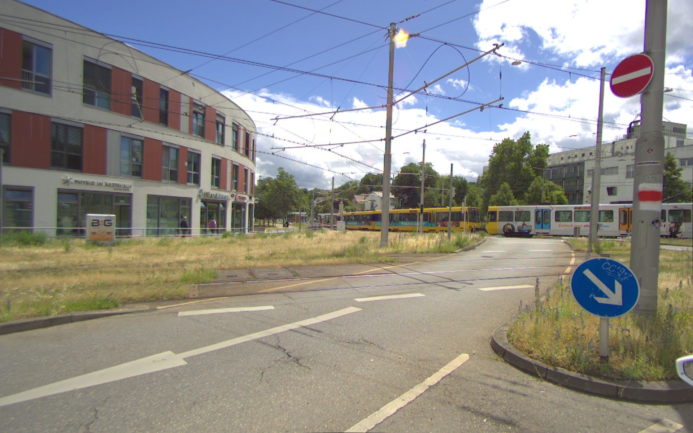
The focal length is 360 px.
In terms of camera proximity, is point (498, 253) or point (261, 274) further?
point (498, 253)

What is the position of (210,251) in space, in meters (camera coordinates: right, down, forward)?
(-5.47, 1.23, 13.98)

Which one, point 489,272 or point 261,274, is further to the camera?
point 489,272

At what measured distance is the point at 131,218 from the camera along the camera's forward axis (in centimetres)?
2463

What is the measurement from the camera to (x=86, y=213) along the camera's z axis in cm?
1627

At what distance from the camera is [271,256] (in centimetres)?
1252

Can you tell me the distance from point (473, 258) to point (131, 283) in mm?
10892

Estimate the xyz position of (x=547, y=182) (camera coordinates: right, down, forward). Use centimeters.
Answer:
(3979, -699, 7119)

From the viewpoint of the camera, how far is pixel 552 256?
14391mm

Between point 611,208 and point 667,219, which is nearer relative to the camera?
point 667,219

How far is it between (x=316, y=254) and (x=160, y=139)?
19.6 m

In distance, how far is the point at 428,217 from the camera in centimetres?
4803

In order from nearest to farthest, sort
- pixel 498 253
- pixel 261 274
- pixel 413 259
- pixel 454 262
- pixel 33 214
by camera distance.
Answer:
pixel 261 274, pixel 454 262, pixel 413 259, pixel 498 253, pixel 33 214

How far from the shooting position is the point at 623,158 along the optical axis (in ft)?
209

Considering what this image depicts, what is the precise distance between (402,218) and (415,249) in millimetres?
36439

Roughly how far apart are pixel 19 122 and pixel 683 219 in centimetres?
4988

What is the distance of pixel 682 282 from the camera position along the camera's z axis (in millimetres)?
7527

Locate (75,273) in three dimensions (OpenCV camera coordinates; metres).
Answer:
(-6.40, 1.23, 8.31)

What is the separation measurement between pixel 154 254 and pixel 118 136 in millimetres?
15568

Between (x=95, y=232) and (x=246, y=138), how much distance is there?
26.0m

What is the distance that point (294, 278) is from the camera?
8563mm

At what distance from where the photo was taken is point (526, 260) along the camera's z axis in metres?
12.7

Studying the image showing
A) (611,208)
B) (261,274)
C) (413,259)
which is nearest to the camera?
(261,274)
